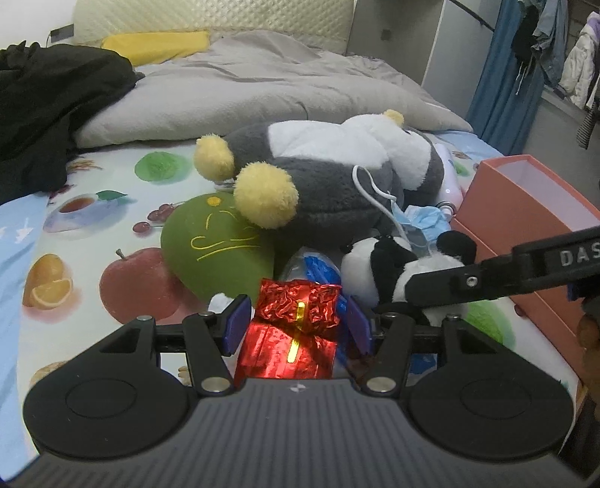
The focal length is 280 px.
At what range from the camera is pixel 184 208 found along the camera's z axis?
0.763ft

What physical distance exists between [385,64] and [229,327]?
153.8 centimetres

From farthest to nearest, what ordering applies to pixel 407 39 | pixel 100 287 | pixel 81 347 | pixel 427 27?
pixel 407 39
pixel 427 27
pixel 100 287
pixel 81 347

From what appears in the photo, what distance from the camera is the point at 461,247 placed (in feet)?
0.558

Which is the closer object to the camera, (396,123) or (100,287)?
(100,287)

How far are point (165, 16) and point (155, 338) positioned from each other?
1.820 m

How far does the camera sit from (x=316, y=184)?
214 millimetres

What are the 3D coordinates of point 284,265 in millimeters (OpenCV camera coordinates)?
(-14, 26, 243)

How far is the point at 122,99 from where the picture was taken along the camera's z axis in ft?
1.370

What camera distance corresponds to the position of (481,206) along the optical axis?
298mm

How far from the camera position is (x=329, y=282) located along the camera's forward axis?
0.205 m

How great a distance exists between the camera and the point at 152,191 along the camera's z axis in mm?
320

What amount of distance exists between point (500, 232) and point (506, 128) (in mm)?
2301

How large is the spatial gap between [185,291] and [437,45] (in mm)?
2135

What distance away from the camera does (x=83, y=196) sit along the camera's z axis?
0.287 meters

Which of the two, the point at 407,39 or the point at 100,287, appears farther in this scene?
the point at 407,39

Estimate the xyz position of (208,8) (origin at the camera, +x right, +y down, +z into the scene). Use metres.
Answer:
(-0.544, -1.354, 1.191)

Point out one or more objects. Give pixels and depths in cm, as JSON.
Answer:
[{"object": "red foil packet", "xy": [296, 330], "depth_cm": 15.1}]
